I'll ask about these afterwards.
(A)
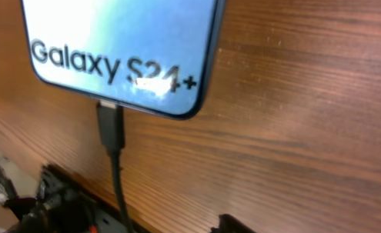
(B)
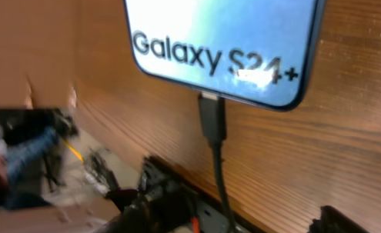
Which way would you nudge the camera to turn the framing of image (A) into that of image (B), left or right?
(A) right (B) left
B
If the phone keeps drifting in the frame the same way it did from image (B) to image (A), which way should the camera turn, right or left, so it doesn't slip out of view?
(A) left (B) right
A
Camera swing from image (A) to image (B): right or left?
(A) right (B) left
B
